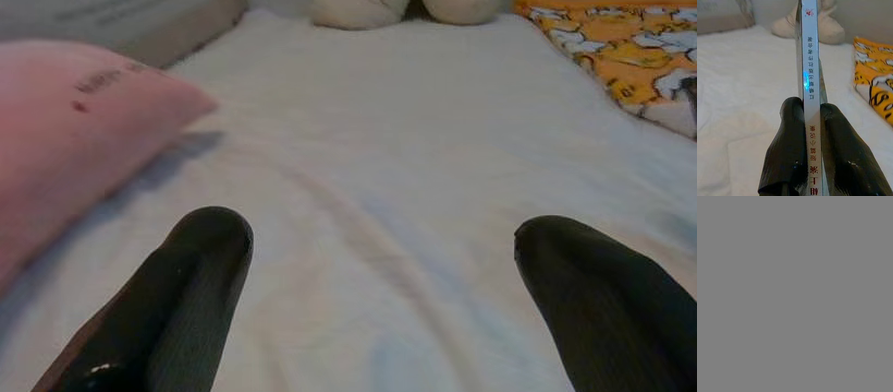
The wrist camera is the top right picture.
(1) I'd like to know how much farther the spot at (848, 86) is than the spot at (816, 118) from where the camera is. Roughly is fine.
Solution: Roughly 42 cm.
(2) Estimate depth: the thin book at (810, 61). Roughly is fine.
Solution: Roughly 9 cm.
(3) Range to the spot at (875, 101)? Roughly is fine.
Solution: Roughly 40 cm.
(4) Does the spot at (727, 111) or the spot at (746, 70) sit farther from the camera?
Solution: The spot at (746, 70).
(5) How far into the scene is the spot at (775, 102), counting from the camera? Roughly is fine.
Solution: Roughly 40 cm.
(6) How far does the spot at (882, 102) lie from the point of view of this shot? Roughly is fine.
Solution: Roughly 39 cm.
